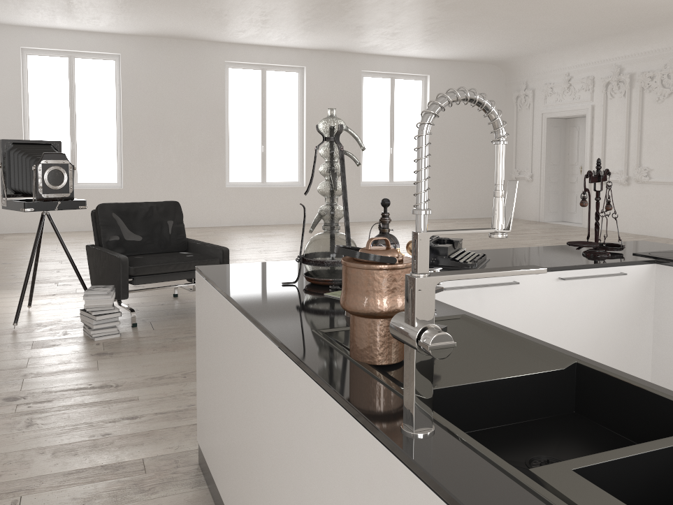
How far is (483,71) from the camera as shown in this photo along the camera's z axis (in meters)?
15.0

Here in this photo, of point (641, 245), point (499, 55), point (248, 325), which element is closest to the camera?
point (248, 325)

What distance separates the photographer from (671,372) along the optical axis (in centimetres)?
294

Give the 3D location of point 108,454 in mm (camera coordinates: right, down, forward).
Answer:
(-1043, 921, 2900)

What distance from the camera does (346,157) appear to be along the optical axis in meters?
13.9

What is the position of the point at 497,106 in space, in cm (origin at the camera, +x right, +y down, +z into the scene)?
(403, -366, 1528)

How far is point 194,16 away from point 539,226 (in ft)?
27.0

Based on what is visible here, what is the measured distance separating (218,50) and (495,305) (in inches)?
442

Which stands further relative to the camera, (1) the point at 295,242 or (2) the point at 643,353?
(1) the point at 295,242

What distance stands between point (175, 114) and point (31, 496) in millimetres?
10686

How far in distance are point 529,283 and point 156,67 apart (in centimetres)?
1105

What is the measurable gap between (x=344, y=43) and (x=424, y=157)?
40.2 feet

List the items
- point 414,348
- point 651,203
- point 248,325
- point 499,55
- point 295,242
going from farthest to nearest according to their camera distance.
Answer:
point 499,55, point 651,203, point 295,242, point 248,325, point 414,348

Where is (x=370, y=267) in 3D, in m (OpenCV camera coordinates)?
(0.07, 0.03, 1.35)

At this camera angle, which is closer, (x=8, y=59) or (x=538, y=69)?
(x=8, y=59)

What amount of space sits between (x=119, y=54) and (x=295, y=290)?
11.3 metres

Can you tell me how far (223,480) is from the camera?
230cm

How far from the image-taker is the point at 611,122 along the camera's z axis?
12.4 metres

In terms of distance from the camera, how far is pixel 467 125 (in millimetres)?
15017

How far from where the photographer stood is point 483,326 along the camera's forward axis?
1732 millimetres

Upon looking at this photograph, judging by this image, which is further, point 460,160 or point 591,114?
point 460,160

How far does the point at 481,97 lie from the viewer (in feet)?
3.36

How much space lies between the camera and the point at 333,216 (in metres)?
2.26
